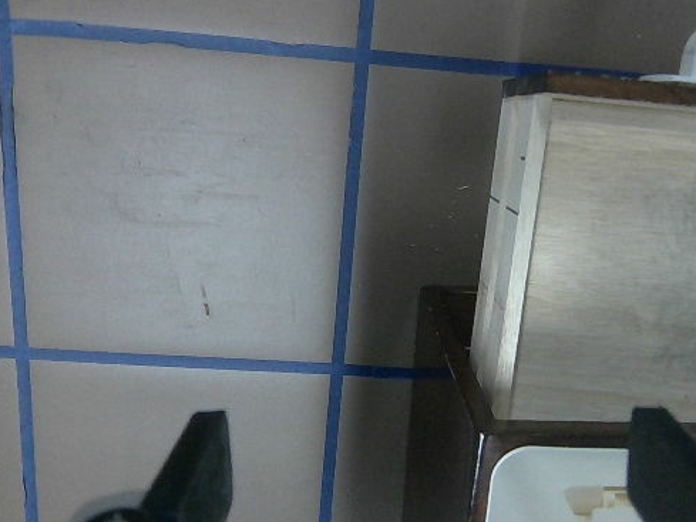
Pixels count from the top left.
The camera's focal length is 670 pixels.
**What's the distance from my viewpoint to the point at (672, 464)? (Unit: metres) Tell me briefly.**
The point at (672, 464) is at a depth of 0.119 m.

**need distance the point at (27, 492) to the point at (117, 245)
(Unit: metres) Answer in a sentence.**
The direct distance between the point at (27, 492) and the point at (117, 245) works out to 0.227 m.

**I'd like the distance from the camera to the point at (609, 241). (Unit: metres) Tell me briefly.**
The point at (609, 241) sits 0.367 m from the camera.

